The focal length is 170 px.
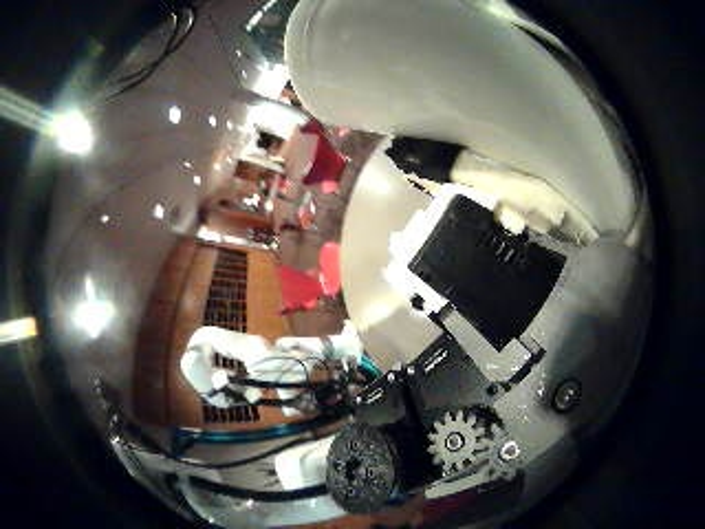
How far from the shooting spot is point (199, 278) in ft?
9.343

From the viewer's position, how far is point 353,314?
0.602 m

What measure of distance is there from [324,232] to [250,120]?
4795 mm

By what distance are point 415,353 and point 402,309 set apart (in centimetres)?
12.4

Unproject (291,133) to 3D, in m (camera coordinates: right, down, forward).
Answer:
(-1.846, -4.010, 4.316)

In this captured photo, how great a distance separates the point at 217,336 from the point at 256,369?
0.535 ft

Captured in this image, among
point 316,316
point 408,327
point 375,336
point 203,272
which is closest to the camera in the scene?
point 408,327

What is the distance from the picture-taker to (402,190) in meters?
0.491

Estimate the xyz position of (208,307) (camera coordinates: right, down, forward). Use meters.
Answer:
(-2.834, 0.943, 2.625)

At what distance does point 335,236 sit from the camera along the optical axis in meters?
2.241

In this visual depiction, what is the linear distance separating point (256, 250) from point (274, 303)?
5.545 ft

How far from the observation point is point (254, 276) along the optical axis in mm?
3713

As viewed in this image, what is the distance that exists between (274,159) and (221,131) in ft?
7.102

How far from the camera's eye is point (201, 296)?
8.730 ft

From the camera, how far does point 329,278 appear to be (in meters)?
1.437

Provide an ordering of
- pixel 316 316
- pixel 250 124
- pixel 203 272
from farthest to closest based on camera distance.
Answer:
pixel 250 124 → pixel 203 272 → pixel 316 316

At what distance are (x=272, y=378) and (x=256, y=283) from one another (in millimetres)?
3832

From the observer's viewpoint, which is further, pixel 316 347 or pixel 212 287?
pixel 212 287

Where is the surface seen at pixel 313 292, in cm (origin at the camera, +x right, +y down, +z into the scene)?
(-32.3, 28.2, 145.2)

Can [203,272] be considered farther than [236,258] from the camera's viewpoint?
No

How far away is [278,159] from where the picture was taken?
198.81 inches

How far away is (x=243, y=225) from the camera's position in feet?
14.678
